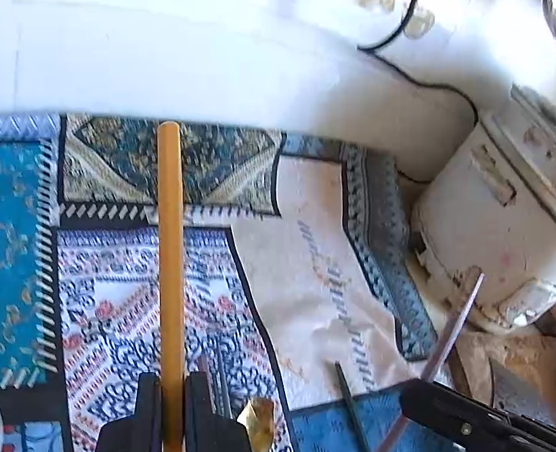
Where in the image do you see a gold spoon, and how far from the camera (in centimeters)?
(259, 420), 29.0 centimeters

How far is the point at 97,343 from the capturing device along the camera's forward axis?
0.279 meters

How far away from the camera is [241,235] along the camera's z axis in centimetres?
42.9

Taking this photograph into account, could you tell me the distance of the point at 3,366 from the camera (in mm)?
233

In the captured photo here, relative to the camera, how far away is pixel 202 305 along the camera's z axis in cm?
35.1

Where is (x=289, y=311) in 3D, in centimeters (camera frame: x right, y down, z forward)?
(1.2, 8.0, 39.2)

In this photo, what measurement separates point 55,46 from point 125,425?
345mm

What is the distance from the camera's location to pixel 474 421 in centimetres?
14.0

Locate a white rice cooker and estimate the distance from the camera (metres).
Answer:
(519, 223), 0.426 metres

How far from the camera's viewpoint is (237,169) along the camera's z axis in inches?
18.77

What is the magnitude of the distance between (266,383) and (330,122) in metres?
0.314

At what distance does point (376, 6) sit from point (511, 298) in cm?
36.6

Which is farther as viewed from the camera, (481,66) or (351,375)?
(481,66)

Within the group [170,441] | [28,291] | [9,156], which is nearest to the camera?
[170,441]

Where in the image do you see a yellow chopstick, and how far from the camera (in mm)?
(170, 251), 113 mm

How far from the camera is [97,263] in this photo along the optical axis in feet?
1.080

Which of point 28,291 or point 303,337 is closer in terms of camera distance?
point 28,291

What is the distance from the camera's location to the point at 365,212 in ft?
1.730

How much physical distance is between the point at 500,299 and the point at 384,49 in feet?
1.062

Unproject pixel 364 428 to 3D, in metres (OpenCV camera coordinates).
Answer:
(0.087, 0.177, 0.342)
